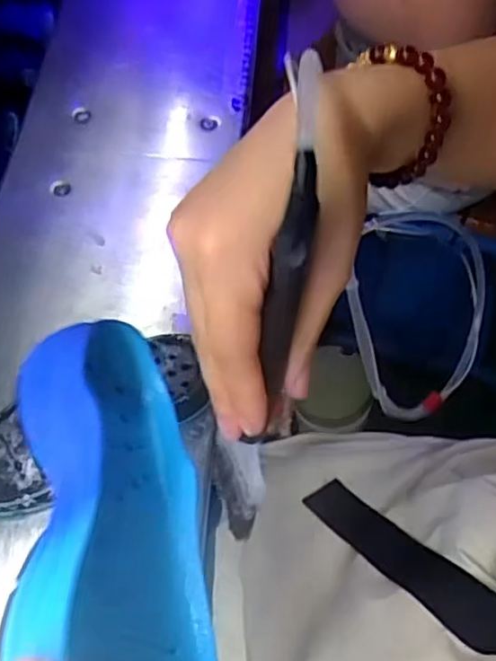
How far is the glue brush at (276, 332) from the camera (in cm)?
24.4
